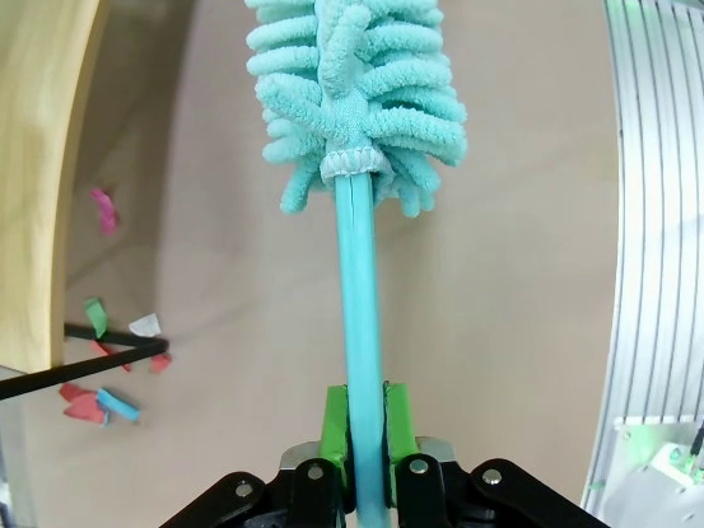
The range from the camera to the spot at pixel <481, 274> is 14.5 in.
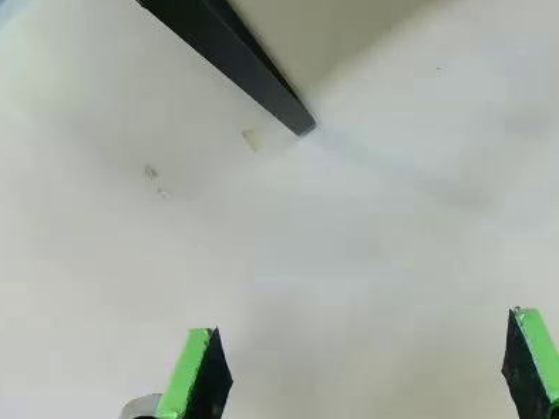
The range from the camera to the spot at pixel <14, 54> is 12.3 in.
